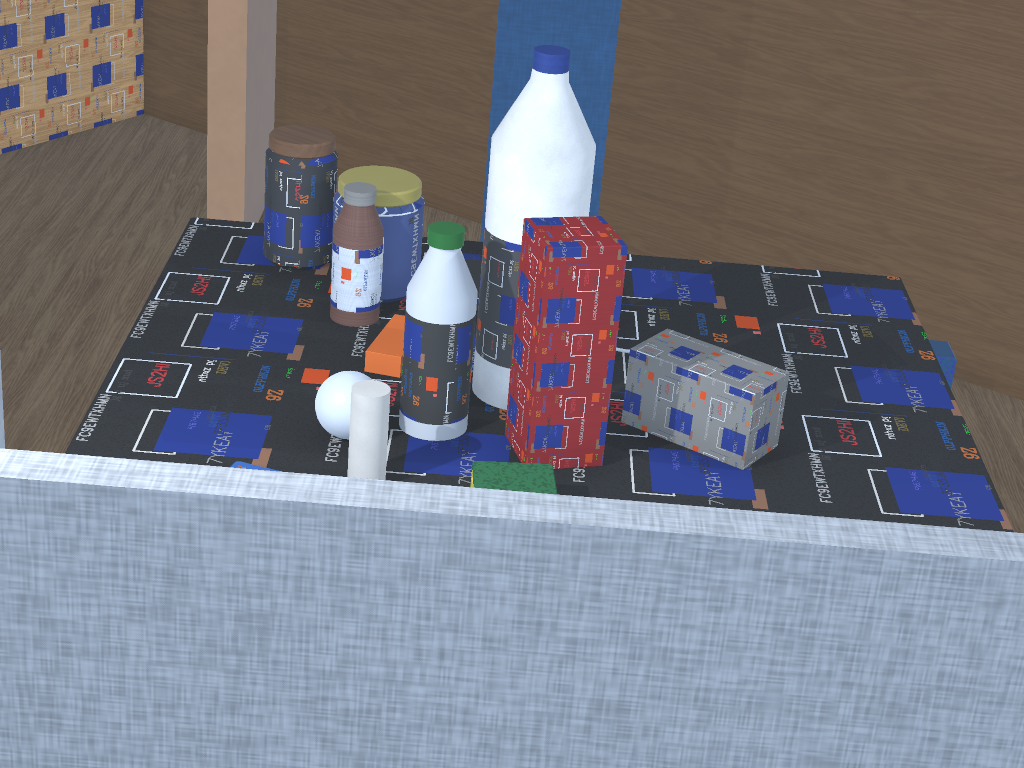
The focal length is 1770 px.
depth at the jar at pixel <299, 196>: 1.75m
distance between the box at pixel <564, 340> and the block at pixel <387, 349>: 0.24m
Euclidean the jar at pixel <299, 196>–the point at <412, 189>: 0.13m
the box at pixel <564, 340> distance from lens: 1.41m
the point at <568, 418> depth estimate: 1.44m
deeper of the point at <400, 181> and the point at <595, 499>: The point at <400, 181>
